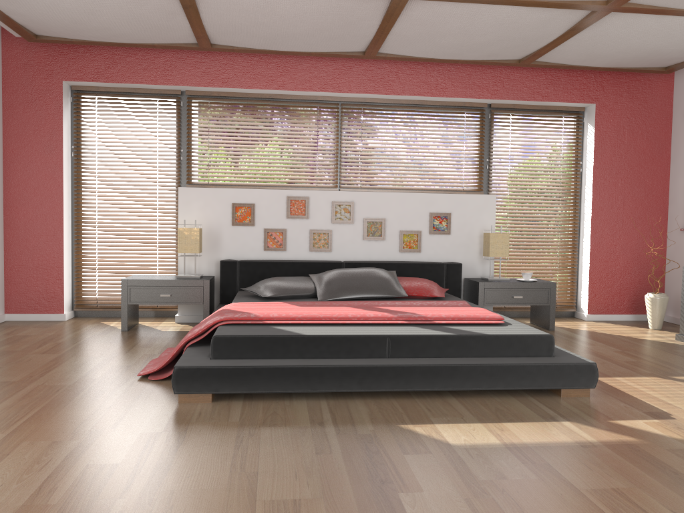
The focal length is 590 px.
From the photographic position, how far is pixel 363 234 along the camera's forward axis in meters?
5.40

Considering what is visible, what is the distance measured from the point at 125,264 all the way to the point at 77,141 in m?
1.19

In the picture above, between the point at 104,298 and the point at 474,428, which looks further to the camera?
the point at 104,298

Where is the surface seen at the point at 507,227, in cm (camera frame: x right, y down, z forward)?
(164, -29, 584)

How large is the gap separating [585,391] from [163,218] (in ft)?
12.9

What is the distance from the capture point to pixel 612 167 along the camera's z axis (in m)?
5.75

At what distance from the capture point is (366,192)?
17.7ft

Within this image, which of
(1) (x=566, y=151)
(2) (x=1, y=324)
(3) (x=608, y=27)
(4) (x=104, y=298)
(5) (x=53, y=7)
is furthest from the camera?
(1) (x=566, y=151)

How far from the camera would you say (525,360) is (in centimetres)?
314

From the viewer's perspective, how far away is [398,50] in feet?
16.4

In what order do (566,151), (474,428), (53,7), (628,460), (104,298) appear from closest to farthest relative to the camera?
(628,460), (474,428), (53,7), (104,298), (566,151)

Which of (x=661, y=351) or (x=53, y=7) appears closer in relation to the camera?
(x=53, y=7)

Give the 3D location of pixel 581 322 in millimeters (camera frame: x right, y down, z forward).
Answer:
(2286, 635, 5655)

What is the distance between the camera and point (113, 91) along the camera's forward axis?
17.6ft

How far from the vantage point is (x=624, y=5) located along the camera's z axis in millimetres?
3912

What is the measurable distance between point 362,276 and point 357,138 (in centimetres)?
160

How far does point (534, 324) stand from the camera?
549 cm

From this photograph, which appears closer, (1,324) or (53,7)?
(53,7)

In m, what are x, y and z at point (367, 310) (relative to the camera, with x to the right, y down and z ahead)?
(0.16, 0.34, 3.67)

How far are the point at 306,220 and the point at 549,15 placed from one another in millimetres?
2539

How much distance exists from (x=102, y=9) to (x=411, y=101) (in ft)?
9.25

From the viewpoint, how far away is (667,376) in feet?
11.9

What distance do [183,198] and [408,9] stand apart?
2.48 metres
